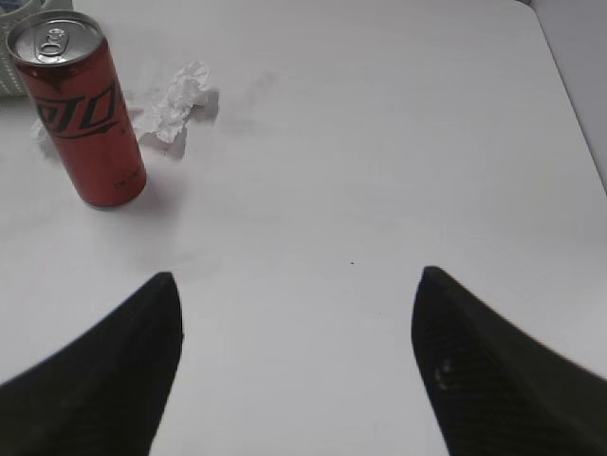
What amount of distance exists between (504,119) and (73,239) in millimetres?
424

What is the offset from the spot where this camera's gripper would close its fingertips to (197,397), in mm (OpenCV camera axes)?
(-68, 95, 181)

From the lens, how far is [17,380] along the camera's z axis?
73 millimetres

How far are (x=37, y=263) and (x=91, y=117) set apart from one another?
0.123m

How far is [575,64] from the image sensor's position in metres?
0.527

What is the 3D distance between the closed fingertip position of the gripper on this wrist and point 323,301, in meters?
0.233

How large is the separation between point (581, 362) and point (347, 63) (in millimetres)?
364

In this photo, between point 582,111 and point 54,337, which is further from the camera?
point 582,111

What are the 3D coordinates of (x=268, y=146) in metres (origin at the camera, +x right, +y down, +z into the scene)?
(-0.035, -0.060, 0.439)

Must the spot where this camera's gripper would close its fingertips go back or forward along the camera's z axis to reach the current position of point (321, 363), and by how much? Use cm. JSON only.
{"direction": "forward", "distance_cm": 20.1}

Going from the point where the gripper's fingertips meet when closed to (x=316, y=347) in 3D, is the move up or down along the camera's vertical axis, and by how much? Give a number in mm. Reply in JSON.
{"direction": "down", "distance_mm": 71}

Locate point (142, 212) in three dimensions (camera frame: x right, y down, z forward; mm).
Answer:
(-134, 1, 383)

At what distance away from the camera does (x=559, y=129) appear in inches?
19.18

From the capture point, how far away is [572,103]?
52.1 cm

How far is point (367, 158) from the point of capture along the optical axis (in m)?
0.441

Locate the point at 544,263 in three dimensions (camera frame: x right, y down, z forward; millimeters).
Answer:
(197, 44, 387)

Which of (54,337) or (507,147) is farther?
(507,147)

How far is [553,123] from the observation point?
49.2cm

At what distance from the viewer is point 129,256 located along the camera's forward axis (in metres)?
0.359

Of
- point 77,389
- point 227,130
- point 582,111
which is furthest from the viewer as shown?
point 582,111

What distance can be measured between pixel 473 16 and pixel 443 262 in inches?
15.10

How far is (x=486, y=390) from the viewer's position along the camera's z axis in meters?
0.082

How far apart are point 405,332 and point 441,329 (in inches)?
9.85

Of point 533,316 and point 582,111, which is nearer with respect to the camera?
point 533,316

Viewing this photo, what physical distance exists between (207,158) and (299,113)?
107 mm

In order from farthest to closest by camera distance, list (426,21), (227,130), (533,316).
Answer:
(426,21)
(227,130)
(533,316)

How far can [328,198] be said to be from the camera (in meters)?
0.409
